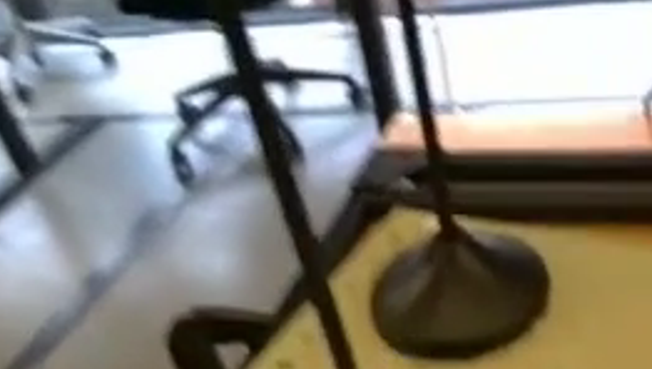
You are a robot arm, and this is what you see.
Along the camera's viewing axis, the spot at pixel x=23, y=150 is 300 centimeters out.
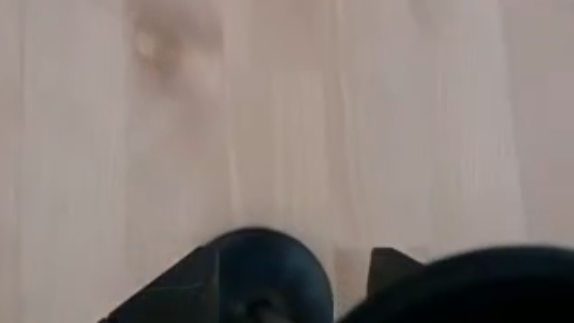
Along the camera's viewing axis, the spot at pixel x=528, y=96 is 30 centimeters out.
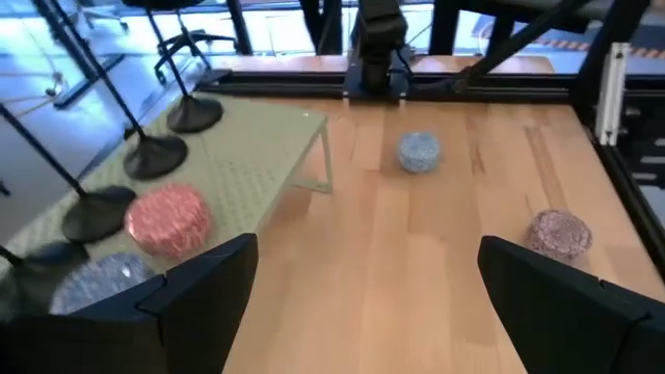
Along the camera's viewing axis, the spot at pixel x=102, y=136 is 210 centimeters out.
